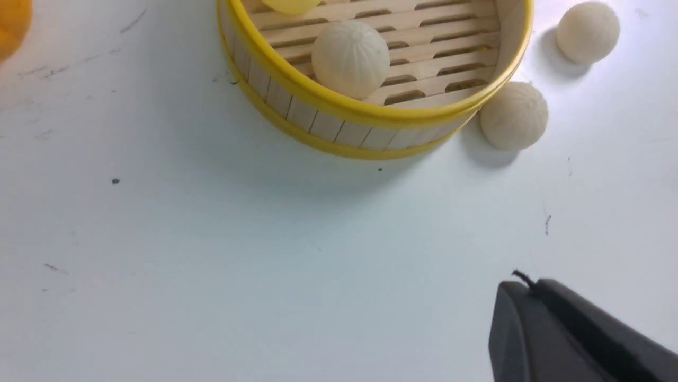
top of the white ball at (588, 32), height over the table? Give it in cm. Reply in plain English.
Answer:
Its top is 4.1 centimeters up.
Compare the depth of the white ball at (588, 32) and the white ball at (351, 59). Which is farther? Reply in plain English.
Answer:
The farther one is the white ball at (588, 32).
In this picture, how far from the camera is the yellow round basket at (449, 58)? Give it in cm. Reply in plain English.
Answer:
Close to 35.6 centimeters.
